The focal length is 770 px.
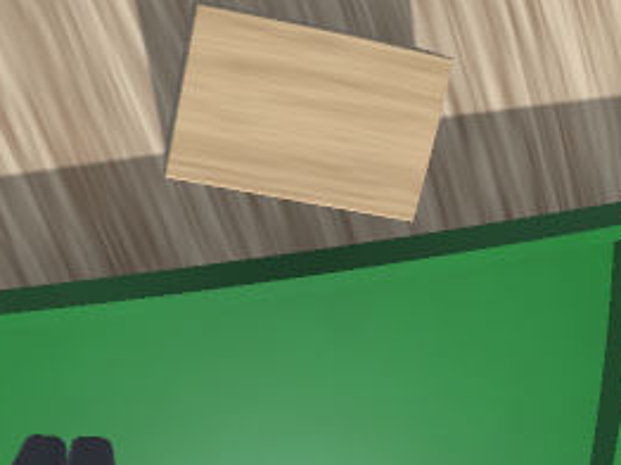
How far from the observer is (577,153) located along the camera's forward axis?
0.754ft

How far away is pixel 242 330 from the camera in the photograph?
8.88 inches

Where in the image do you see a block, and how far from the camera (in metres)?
(304, 112), 0.180 metres

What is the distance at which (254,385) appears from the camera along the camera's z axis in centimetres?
23.2

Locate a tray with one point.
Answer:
(247, 454)

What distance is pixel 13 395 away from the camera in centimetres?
22.0

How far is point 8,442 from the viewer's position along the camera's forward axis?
22.5 centimetres

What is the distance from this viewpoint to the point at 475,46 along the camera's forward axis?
21.3cm
